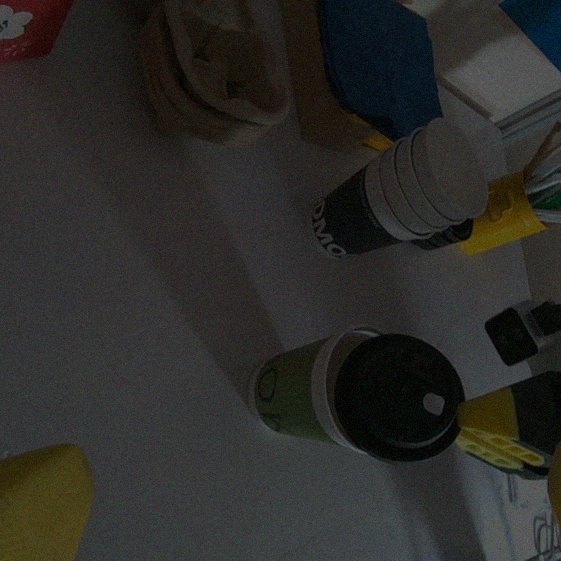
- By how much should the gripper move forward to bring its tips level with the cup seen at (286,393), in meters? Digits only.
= 0.210
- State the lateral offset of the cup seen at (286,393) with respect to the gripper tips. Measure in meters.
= left by 0.021
